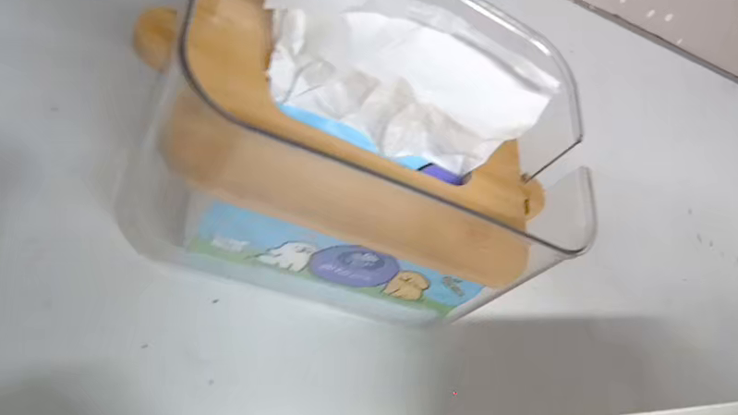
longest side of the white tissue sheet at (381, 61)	116 millimeters.
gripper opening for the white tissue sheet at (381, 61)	58 millimeters.
